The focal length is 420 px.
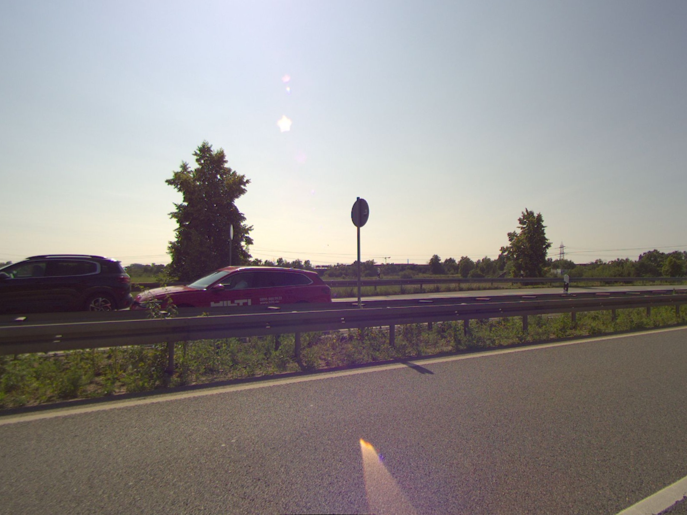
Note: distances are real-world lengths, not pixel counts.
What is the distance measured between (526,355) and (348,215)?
176 inches

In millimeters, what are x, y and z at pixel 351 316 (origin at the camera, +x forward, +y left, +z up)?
(7078, -126, -942)

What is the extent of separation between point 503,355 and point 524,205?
36.9m

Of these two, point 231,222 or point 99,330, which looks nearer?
point 99,330

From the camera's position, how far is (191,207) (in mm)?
20064

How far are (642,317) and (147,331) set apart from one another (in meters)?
13.1

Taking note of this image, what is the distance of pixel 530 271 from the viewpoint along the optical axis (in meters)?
38.6

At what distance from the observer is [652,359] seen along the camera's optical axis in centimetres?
692

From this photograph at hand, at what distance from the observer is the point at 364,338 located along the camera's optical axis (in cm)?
792

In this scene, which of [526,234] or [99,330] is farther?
[526,234]

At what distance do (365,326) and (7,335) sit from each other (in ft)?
17.8

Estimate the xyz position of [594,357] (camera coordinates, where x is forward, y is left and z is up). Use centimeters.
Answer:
(704, -407, -156)

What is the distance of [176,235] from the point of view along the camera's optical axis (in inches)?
823

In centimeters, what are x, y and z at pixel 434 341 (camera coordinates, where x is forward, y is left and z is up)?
(826, -176, -156)

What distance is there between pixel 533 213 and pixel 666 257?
3023 cm

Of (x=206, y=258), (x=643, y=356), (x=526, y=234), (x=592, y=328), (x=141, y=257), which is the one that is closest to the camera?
(x=643, y=356)

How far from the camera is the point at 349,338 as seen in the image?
7831 mm

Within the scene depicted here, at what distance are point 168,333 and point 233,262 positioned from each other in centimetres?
1549

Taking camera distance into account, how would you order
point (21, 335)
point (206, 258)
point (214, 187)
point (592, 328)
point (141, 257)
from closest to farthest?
point (21, 335) < point (592, 328) < point (141, 257) < point (206, 258) < point (214, 187)

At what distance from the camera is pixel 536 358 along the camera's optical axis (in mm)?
6724

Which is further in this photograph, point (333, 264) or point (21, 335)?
point (333, 264)

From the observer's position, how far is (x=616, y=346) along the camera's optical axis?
7.86 metres

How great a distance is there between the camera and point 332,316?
6903 millimetres
